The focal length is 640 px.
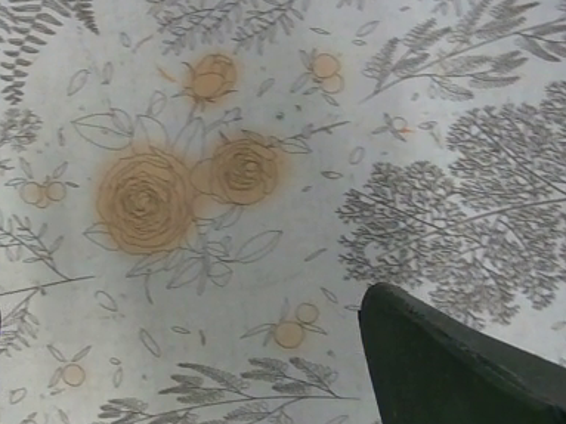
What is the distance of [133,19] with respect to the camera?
10.13 inches

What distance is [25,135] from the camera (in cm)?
25.4

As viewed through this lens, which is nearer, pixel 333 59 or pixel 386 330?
pixel 386 330

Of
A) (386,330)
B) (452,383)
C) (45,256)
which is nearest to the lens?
(452,383)

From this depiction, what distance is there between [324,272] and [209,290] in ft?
0.151

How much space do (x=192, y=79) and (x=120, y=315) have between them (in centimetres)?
10.1

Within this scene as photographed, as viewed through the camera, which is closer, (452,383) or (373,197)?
(452,383)

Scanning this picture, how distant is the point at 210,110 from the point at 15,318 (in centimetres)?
11.8

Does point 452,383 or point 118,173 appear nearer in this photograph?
point 452,383

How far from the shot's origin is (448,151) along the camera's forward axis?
260 millimetres

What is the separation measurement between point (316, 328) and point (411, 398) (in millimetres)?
136

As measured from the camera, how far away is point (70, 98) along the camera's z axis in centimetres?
25.5

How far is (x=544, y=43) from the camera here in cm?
26.3

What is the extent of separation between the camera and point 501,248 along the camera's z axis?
260 mm

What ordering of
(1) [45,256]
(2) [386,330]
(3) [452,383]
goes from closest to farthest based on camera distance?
(3) [452,383] < (2) [386,330] < (1) [45,256]

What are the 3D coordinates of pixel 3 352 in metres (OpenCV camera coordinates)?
(-0.116, 0.059, 0.252)

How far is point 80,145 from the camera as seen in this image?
255mm

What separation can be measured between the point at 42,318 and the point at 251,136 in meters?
0.114

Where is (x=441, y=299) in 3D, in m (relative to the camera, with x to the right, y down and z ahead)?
(0.060, 0.034, 0.259)

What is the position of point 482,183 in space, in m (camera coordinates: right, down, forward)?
(0.075, -0.011, 0.260)

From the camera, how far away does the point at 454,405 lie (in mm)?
104

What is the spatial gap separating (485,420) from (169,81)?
197mm

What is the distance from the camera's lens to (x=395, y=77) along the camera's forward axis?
0.261 m
